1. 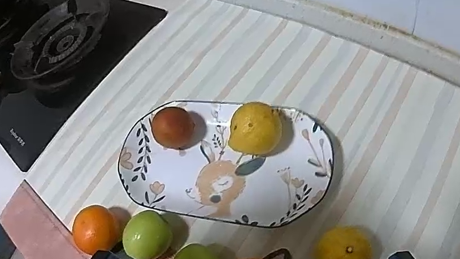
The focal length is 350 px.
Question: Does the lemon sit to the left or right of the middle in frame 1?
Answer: right

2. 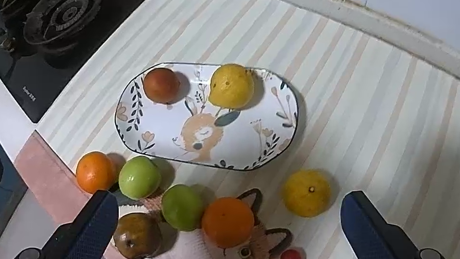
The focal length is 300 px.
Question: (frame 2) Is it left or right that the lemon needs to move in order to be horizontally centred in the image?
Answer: left

